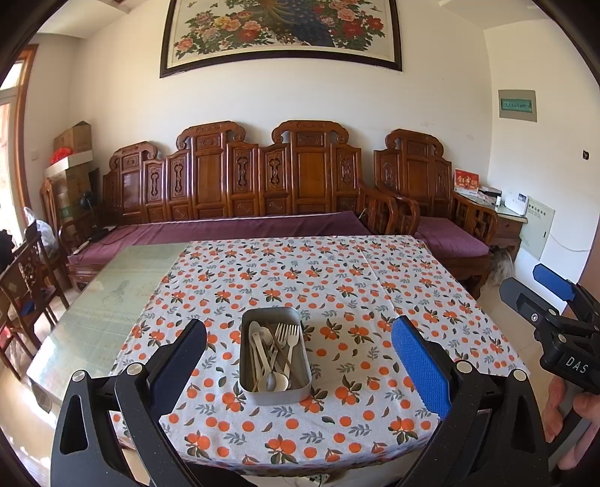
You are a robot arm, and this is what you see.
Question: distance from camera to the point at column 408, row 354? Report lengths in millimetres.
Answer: about 92 millimetres

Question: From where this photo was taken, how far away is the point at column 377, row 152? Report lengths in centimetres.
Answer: about 146.6 centimetres

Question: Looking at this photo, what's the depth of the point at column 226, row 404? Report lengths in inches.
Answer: about 13.2 inches

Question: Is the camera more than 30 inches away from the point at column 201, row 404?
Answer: no

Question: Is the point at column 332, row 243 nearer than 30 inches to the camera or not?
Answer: no

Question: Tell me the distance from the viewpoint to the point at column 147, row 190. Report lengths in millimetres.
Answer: about 1447 millimetres

